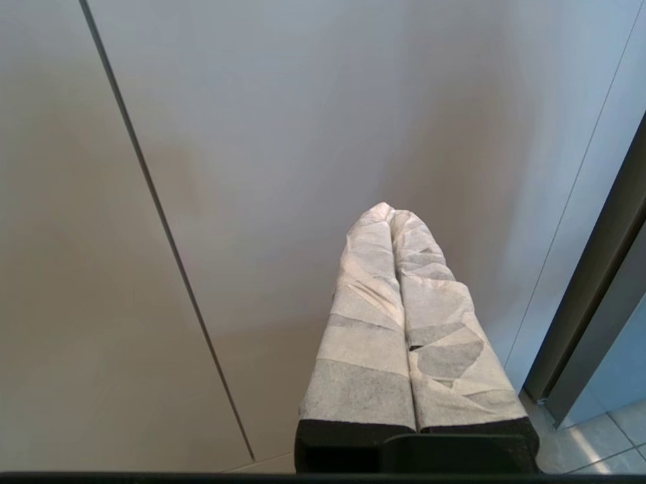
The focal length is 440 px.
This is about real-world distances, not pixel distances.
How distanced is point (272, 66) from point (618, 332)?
0.613 metres

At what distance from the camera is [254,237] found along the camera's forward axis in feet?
1.371

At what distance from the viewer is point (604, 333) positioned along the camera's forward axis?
647 millimetres

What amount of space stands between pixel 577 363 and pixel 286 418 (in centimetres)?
50.6

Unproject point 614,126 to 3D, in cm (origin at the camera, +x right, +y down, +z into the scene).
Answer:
(32.3, -12.9, 46.7)

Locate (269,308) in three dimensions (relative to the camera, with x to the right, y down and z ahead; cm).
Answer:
(-5.9, 7.3, 48.7)

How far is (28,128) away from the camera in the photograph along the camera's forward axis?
0.991 feet

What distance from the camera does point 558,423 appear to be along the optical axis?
830 millimetres

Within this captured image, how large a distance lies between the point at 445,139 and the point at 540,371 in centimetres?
61.5

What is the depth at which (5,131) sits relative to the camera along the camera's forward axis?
0.982ft

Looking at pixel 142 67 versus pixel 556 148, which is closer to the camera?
pixel 142 67

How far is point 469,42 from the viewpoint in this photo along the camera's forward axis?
353 millimetres

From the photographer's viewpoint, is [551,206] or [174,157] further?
[551,206]

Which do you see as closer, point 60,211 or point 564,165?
point 60,211

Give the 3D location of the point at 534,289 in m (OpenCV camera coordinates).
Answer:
(0.313, 0.070, 0.632)

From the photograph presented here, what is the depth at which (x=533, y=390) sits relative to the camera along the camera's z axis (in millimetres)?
856

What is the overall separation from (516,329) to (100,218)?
61.4 cm

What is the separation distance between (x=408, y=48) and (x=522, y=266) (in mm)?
367

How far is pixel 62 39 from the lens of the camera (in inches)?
10.86

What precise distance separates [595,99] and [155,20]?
413mm

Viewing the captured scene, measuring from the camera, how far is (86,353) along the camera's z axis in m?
0.449
